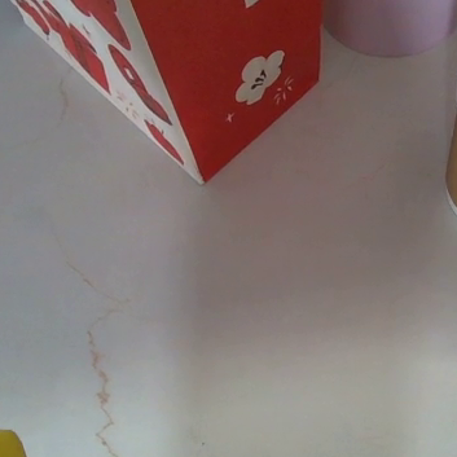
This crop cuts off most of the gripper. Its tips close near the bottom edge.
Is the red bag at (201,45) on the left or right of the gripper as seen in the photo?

Left.

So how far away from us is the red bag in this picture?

23.4 cm.

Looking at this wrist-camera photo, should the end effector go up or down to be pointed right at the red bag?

Up.

